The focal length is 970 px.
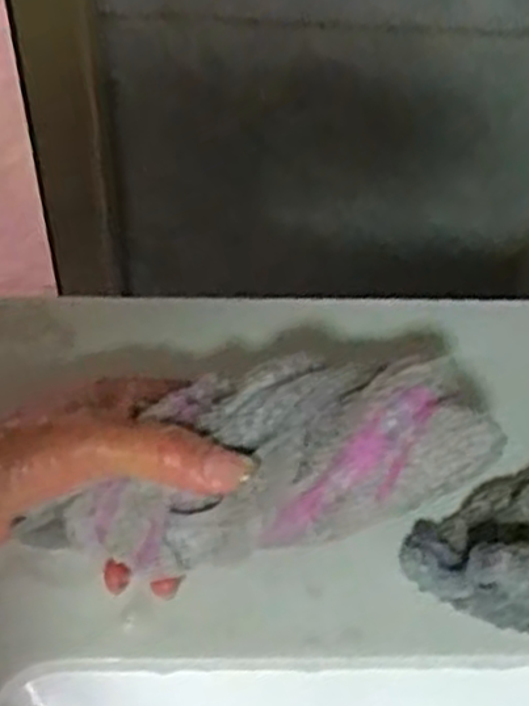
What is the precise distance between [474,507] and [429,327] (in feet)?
0.318

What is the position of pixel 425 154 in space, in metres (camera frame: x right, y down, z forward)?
(0.138, -0.168, 0.861)

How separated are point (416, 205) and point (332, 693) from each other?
56.9 cm

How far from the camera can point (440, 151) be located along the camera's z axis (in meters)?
0.856

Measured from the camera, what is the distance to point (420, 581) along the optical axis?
1.277 feet

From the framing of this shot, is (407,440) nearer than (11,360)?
Yes

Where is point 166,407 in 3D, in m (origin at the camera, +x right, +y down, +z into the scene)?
(-0.037, 0.021, 0.366)

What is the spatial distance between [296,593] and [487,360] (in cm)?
15.2

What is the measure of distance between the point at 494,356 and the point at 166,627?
204mm

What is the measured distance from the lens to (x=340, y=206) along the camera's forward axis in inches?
36.36

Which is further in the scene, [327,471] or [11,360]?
[11,360]

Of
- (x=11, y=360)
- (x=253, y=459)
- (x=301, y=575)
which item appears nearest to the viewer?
(x=253, y=459)

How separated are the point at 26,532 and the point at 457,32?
546mm

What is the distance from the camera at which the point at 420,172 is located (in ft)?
2.882

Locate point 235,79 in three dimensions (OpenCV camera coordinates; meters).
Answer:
(-0.023, -0.212, 0.791)

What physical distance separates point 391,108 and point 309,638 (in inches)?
21.22

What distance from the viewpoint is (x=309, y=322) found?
0.475 metres

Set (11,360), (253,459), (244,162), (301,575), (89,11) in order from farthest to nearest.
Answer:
(244,162)
(89,11)
(11,360)
(301,575)
(253,459)

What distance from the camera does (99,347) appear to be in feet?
1.541

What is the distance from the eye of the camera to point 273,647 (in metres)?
0.385

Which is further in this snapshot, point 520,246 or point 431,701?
point 520,246

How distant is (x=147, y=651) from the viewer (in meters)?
0.379

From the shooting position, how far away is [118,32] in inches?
30.00
